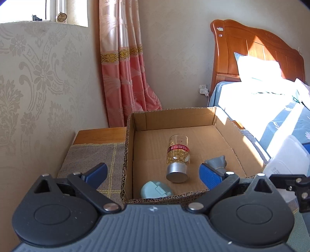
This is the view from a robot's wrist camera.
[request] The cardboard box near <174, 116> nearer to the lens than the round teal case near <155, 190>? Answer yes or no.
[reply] no
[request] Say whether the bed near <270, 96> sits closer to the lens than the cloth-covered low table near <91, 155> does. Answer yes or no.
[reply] no
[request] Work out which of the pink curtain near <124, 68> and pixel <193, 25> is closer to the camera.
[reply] pink curtain near <124, 68>
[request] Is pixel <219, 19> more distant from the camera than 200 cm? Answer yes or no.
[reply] no
